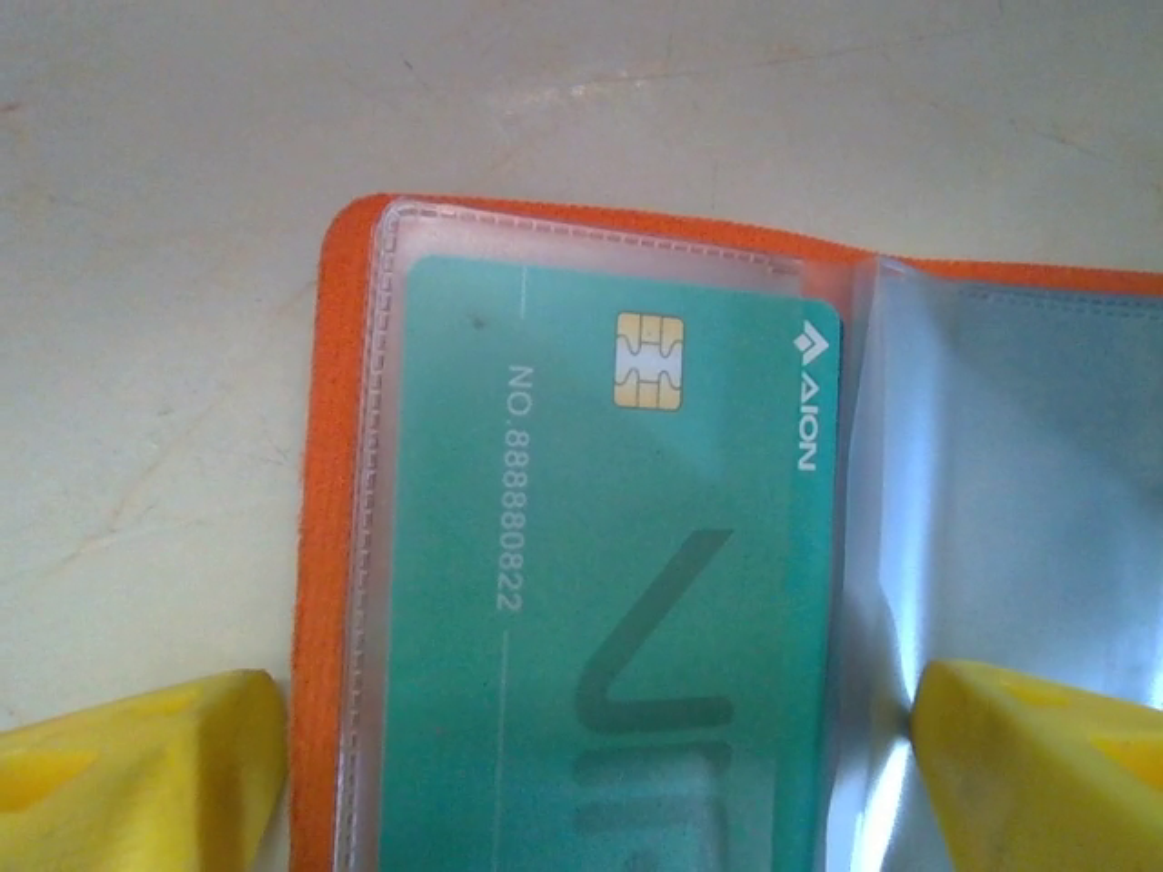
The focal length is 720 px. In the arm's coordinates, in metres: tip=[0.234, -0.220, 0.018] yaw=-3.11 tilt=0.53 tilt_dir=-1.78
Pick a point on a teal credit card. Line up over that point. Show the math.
Teal credit card: at (598, 600)
Going straight down, the gripper lands at: (594, 700)
Offset right in the image: about -0.001 m
Offset up in the image: about 0.015 m
Image right, in the arm's axes = (cos(yaw), sin(yaw)) = (cos(-3.11), sin(-3.11)) = (-1.000, -0.032)
Image up, in the arm's axes = (-sin(yaw), cos(yaw)) = (0.032, -1.000)
Move = offset right * image right + offset up * image up = -0.001 * (-1.000, -0.032) + 0.015 * (0.032, -1.000) = (0.001, -0.015) m
Goal = tip + move = (0.234, -0.220) + (0.001, -0.015) = (0.235, -0.235) m
Length of the move = sqrt(0.001^2 + (-0.015)^2) = 0.015 m
Already lined up (within 0.02 m)? 0.015 < 0.02, so yes
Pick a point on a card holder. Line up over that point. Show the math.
Card holder: at (346, 453)
Going straight down, the gripper lands at: (594, 700)
Offset right in the image: about -0.030 m
Offset up in the image: about 0.032 m
Image right, in the arm's axes = (cos(yaw), sin(yaw)) = (cos(-3.11), sin(-3.11)) = (-1.000, -0.032)
Image up, in the arm's axes = (-sin(yaw), cos(yaw)) = (0.032, -1.000)
Move = offset right * image right + offset up * image up = -0.030 * (-1.000, -0.032) + 0.032 * (0.032, -1.000) = (0.031, -0.031) m
Goal = tip + move = (0.234, -0.220) + (0.031, -0.031) = (0.265, -0.251) m
Length of the move = sqrt(0.031^2 + (-0.031)^2) = 0.044 m
Already lined up (within 0.02 m)? 0.044 >= 0.02, so no
